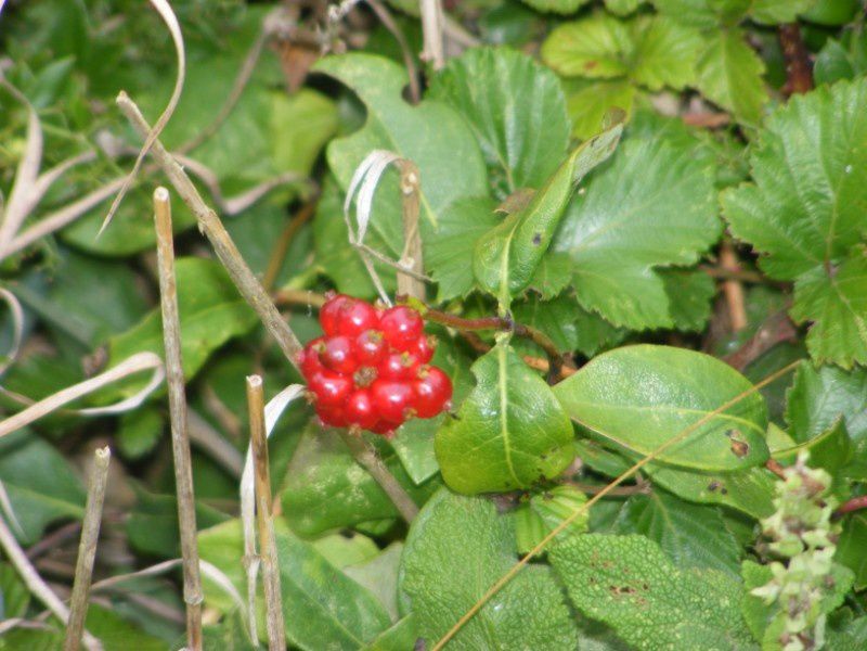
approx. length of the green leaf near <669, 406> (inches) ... 1.9
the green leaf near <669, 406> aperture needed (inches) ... 1.0
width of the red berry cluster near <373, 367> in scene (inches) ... 1.2
